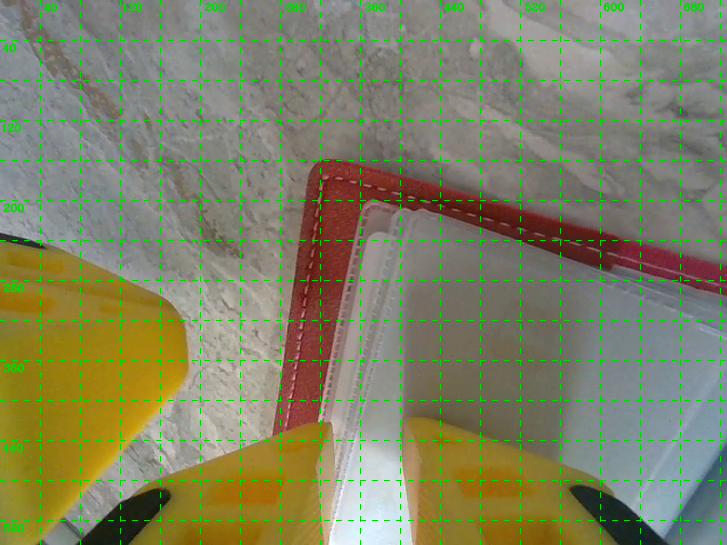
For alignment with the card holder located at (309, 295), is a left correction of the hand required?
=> Yep.
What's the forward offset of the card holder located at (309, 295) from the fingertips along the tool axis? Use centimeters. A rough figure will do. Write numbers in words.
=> Two centimetres.
